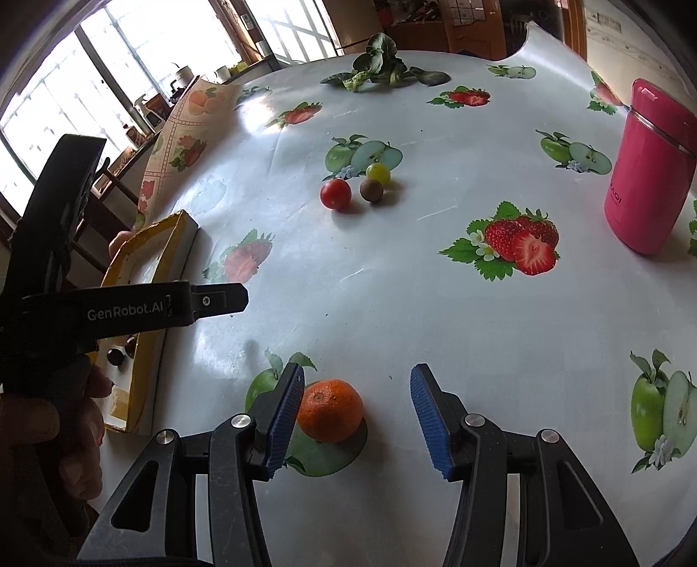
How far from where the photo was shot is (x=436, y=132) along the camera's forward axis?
0.259m

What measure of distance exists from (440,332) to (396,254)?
0.071 meters

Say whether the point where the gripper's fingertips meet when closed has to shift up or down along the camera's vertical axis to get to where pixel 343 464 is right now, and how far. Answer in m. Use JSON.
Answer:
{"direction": "down", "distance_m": 0.056}

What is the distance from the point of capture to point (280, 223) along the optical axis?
10.49 inches

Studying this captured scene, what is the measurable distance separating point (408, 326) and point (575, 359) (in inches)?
4.31

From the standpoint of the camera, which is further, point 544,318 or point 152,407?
point 152,407

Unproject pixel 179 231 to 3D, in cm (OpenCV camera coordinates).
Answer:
(-22.7, -8.8, 28.5)

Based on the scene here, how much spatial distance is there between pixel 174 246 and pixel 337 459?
300mm

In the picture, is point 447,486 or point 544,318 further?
point 544,318

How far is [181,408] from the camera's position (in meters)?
0.189

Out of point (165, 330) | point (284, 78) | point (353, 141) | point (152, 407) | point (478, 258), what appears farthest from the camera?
point (284, 78)

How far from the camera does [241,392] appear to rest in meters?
0.178

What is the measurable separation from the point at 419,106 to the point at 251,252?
29.0 cm

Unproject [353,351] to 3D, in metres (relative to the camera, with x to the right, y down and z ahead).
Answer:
(-0.001, 0.033, 0.169)

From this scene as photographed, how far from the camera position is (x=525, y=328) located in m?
0.137

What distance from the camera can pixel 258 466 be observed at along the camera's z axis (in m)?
0.061

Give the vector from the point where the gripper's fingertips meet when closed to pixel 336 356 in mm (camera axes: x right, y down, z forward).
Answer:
(-13, 0, 42)

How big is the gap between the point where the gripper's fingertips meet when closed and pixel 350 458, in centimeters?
5.3

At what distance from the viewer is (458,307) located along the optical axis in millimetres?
159

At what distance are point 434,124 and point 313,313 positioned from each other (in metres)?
0.268

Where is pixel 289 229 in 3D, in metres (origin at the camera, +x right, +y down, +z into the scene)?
(-0.066, -0.071, 0.257)

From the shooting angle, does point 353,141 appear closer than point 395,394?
No

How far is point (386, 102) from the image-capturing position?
30.8cm

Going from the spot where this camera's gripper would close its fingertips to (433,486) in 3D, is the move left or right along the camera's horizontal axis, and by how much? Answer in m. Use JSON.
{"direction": "right", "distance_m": 0.040}

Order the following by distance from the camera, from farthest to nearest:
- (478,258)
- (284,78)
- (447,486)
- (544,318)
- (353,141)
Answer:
1. (284,78)
2. (353,141)
3. (478,258)
4. (544,318)
5. (447,486)

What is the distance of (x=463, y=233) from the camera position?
7.33 inches

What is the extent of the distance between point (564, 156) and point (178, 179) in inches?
24.51
